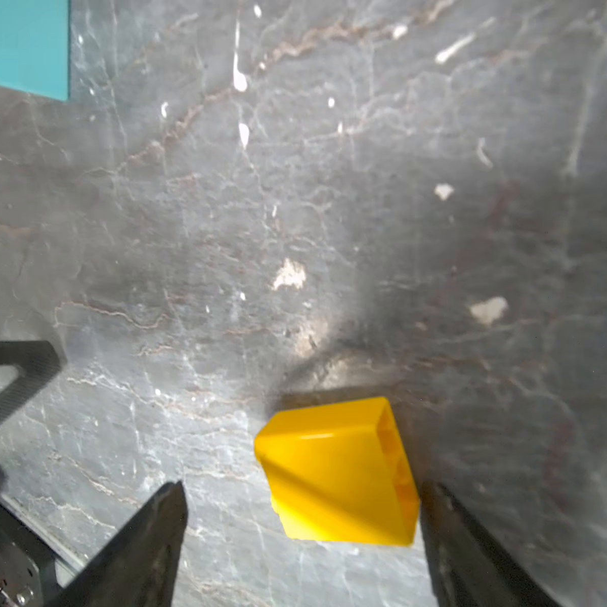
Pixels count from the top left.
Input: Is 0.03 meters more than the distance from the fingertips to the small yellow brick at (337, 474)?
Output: Yes
